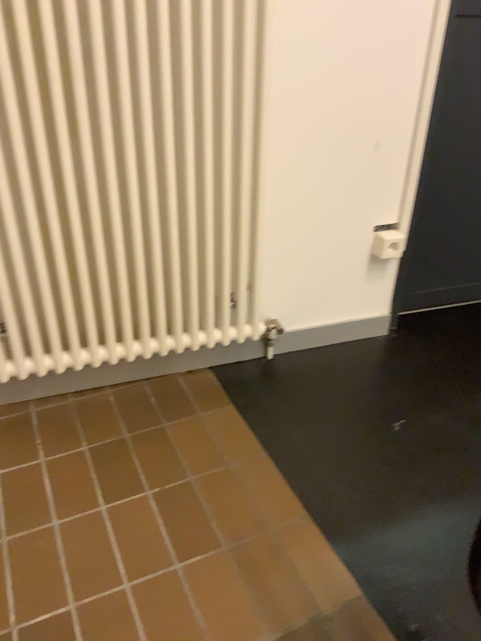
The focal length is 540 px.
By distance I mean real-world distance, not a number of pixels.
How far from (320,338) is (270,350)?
19cm

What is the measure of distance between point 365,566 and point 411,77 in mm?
1219

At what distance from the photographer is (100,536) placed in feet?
3.72

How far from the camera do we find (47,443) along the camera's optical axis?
1.37 meters

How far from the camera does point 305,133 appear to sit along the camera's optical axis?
56.0 inches

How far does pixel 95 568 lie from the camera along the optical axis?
3.51 ft

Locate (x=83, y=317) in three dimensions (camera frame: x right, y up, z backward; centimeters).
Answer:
(-42, 0, -141)

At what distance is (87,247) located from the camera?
133cm

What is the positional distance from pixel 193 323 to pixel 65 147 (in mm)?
572

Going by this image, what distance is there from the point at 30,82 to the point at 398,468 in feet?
3.96

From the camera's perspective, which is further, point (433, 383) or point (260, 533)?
point (433, 383)

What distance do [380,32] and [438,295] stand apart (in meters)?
1.00

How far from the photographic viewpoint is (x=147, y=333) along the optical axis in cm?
149

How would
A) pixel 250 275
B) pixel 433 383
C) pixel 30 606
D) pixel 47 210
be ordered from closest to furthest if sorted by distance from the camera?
pixel 30 606, pixel 47 210, pixel 250 275, pixel 433 383

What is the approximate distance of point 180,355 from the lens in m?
1.61

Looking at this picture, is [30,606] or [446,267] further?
[446,267]

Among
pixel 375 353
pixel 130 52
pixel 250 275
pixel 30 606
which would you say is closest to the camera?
pixel 30 606

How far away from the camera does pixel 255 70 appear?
1.22 metres

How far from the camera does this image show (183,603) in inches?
39.6

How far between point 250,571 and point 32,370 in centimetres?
76

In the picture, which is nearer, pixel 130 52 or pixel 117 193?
pixel 130 52

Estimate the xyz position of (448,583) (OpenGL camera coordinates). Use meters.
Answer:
(0.41, -0.52, -1.05)

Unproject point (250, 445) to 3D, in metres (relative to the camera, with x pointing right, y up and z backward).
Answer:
(0.02, -0.33, -1.39)
